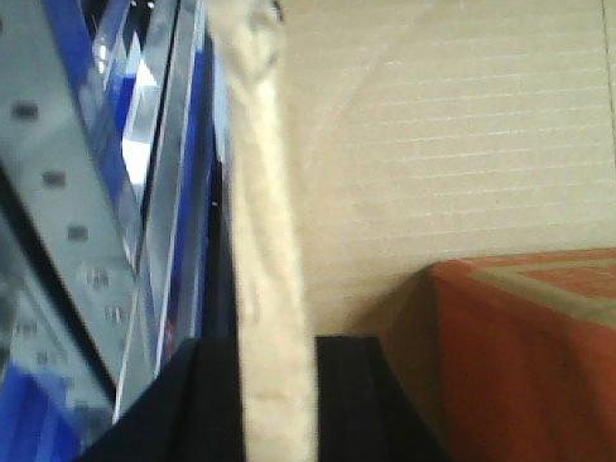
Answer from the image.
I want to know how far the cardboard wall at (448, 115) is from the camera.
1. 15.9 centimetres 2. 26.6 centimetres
2
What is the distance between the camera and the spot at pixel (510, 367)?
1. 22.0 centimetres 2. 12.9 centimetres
1
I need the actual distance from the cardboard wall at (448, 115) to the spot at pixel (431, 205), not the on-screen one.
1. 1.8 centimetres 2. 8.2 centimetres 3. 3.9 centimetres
3
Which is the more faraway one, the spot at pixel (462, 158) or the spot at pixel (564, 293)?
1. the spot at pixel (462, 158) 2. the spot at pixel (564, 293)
1
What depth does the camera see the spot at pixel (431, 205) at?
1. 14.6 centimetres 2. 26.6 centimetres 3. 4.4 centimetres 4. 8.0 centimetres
2
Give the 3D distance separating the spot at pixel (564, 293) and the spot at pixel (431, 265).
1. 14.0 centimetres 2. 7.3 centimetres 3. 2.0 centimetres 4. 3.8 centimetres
2
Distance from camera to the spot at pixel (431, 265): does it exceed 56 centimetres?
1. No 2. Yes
1
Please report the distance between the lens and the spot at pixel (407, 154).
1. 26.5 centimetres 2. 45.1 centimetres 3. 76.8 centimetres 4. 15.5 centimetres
1
